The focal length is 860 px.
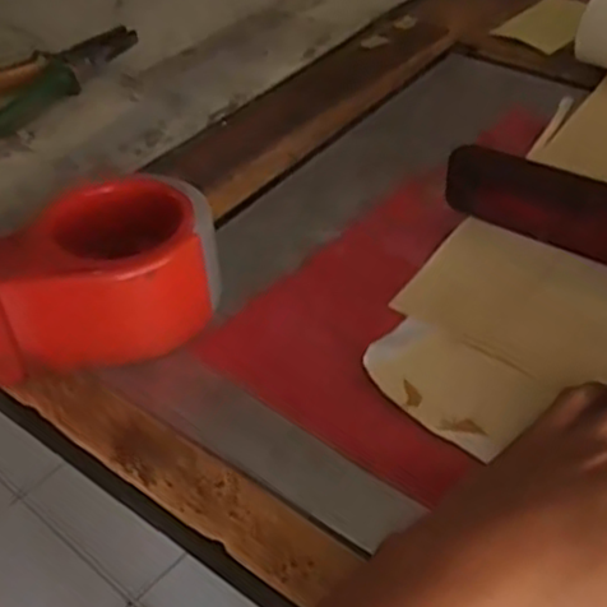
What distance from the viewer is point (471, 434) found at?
0.397m

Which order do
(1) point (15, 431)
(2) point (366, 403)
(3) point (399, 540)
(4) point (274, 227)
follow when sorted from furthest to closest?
(1) point (15, 431), (4) point (274, 227), (2) point (366, 403), (3) point (399, 540)

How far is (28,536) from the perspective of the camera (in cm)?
140.1

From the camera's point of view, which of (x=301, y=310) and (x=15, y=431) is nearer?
(x=301, y=310)

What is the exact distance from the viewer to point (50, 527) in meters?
1.408

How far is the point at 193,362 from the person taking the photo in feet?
1.437

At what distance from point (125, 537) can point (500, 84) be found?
1021mm

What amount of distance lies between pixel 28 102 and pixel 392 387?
0.369 m

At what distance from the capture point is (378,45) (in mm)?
689

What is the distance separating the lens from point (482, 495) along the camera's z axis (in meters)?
0.339

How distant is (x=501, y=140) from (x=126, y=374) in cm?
31.0

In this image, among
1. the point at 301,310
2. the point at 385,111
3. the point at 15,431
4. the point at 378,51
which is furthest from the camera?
the point at 15,431

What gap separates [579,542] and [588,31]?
1.367ft

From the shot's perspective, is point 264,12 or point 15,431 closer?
point 264,12

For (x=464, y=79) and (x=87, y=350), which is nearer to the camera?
(x=87, y=350)

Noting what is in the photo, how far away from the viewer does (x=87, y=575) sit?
4.512ft

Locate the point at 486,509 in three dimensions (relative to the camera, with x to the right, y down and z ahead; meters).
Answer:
(0.069, 0.078, 0.327)

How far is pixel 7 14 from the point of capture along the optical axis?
765 millimetres

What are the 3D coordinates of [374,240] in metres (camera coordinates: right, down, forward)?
(0.041, -0.037, 0.506)

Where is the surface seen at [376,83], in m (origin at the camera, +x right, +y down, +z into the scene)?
(0.055, -0.164, 0.646)

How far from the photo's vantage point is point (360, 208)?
0.530 meters

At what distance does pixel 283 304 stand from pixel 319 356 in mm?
46

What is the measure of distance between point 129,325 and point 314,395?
0.325ft
